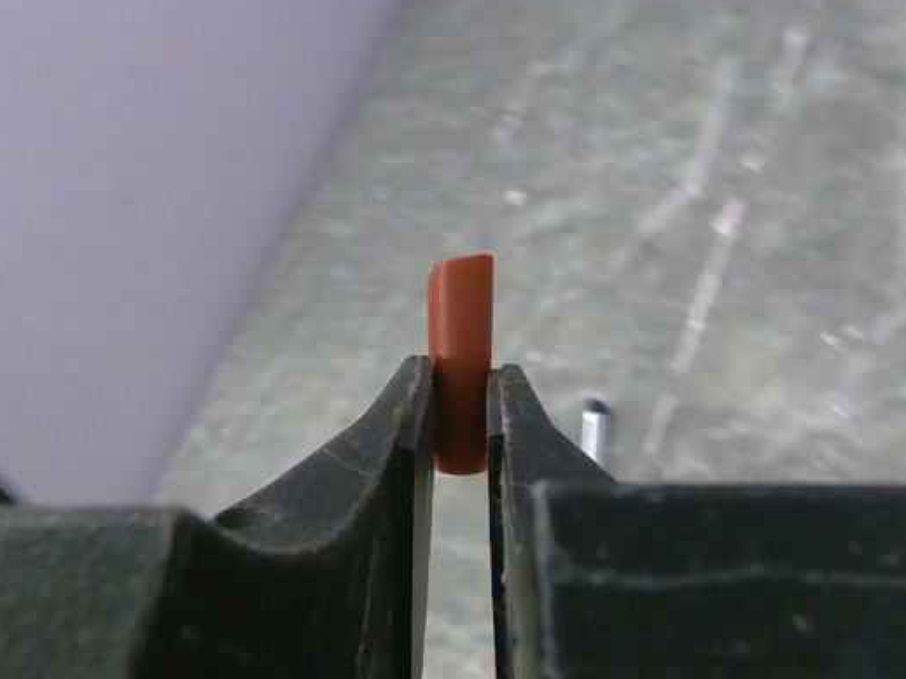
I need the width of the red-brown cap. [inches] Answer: 0.4 inches.
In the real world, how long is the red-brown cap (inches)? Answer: 1.6 inches.
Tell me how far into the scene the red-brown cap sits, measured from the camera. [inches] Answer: 5.6 inches.
